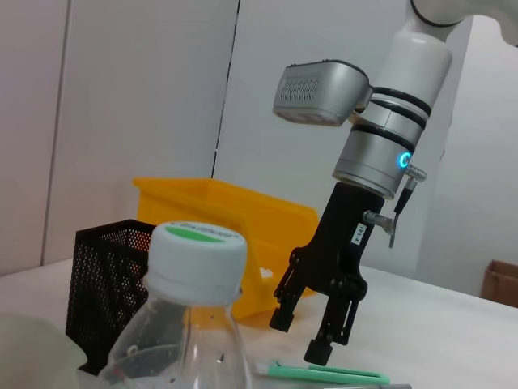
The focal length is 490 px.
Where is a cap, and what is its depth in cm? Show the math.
Pixel: (197, 258)
Edge pixels: (149, 255), (243, 271)
Span in pixels = √((243 − 149)² + (271 − 255)²) = 95 px
Physical span ≈ 2.9 cm
Depth = focal length × physical span / span in pixels = 490 × 2.9 / 95 = 15.0 cm
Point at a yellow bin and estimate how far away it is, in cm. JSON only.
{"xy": [276, 226], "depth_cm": 64.8}
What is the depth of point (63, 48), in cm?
57.2
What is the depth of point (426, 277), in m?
2.669
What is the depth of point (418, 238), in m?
0.869
